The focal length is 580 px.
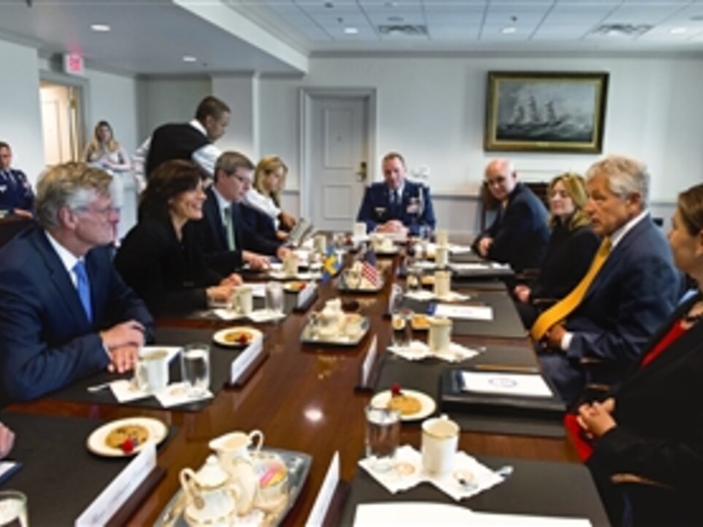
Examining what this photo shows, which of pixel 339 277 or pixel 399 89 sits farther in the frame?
pixel 399 89

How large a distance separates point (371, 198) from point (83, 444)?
12.3 feet

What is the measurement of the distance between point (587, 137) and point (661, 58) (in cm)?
127

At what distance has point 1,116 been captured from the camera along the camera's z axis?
5.96 metres

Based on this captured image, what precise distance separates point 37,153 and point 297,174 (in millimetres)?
3115

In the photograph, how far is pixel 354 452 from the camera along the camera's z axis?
3.68 feet

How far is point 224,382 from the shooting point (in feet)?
4.63

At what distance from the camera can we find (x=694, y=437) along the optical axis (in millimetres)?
1242

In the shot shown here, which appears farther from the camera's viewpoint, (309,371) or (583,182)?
(583,182)

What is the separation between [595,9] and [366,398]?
5285 mm

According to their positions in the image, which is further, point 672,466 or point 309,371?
point 309,371

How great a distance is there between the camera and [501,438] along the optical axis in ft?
3.88

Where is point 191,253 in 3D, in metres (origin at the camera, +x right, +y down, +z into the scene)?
(-0.69, -0.04, 2.54)

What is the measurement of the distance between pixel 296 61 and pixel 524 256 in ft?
15.5

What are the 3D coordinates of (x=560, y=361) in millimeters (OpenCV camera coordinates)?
(775, 363, 2141)

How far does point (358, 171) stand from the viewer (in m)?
7.97

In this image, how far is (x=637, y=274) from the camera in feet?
6.39

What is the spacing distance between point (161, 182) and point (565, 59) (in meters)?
6.39

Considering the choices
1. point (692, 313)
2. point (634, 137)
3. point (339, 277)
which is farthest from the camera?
point (634, 137)

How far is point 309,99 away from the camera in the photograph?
7.85m

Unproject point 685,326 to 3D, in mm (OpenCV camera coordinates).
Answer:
(869, 164, 1498)

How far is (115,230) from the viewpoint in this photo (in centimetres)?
196

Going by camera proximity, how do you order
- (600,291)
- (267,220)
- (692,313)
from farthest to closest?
(267,220)
(600,291)
(692,313)
